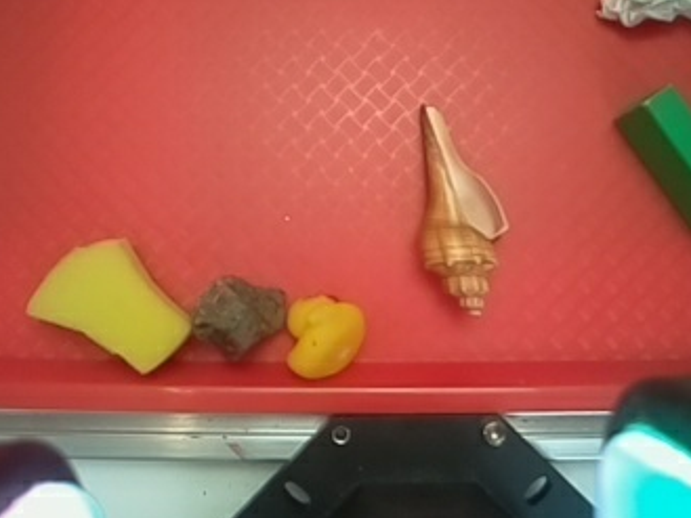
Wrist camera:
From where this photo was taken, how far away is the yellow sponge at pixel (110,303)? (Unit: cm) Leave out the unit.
26
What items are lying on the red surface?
seashell, rock, yellow sponge, rubber duck-like toy, green block, crumpled silvery-white thing
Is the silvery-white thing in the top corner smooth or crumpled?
crumpled
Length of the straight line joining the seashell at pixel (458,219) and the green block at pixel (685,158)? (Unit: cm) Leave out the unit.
9
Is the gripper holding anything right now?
no, nothing
